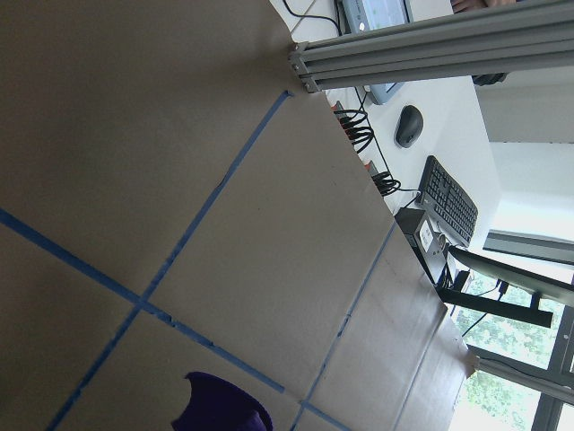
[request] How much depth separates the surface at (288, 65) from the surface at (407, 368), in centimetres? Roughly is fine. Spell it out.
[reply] Forty-three centimetres.
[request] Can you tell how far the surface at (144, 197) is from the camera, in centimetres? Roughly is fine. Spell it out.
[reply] Forty-five centimetres.
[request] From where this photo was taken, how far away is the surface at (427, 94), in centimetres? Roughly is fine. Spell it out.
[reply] One hundred eleven centimetres.
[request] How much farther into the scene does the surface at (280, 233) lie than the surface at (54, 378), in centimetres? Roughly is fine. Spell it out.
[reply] Twenty-one centimetres.
